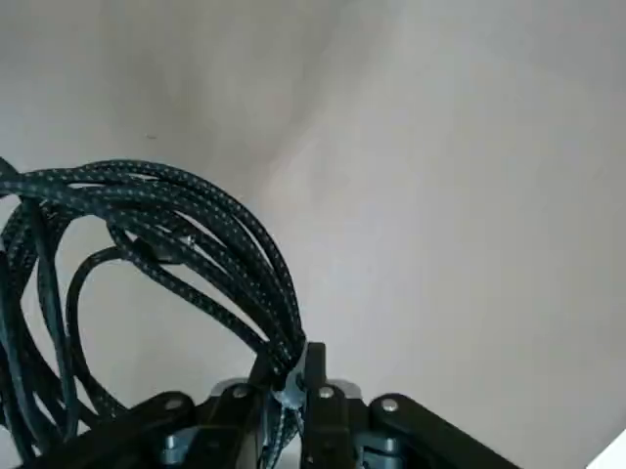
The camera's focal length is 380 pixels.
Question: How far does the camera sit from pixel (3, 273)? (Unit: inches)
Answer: 6 in.

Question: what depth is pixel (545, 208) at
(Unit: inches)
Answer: About 14 in.

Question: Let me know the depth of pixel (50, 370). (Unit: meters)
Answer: Pixel (50, 370) sits about 0.17 m away.

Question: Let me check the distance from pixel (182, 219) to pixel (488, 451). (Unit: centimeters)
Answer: 13 cm

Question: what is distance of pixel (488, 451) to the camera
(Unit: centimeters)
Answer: 8 cm or so.

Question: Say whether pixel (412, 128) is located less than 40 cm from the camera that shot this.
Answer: yes

